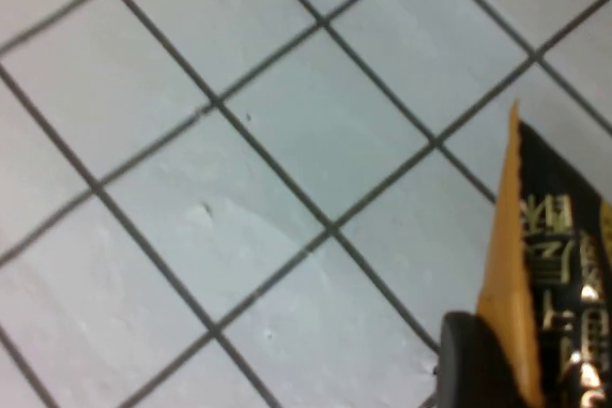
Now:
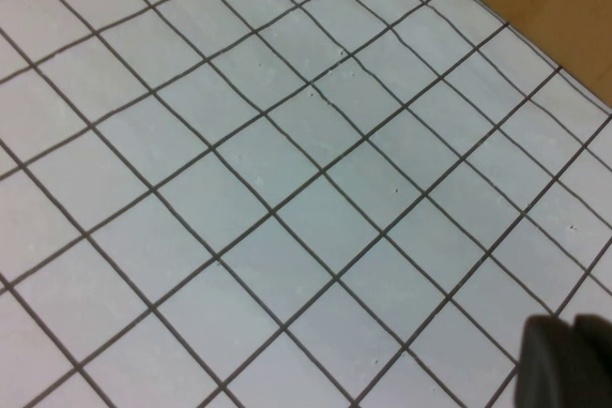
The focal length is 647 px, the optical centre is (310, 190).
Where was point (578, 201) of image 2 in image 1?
out of view
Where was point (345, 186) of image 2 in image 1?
out of view
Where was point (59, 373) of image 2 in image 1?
out of view
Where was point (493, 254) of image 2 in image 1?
out of view
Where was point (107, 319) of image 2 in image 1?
out of view
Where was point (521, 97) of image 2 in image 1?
out of view
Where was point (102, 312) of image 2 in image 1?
out of view
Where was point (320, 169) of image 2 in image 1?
out of view
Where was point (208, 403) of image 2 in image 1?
out of view
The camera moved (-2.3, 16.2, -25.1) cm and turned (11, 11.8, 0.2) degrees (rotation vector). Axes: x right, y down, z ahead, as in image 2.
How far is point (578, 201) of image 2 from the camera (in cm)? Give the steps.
Same point in image 1: out of view, so can't triangulate
Depth by eye ~ 39.9 cm
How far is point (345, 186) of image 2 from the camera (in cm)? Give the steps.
Same point in image 1: out of view, so can't triangulate
Depth by eye ~ 36.0 cm
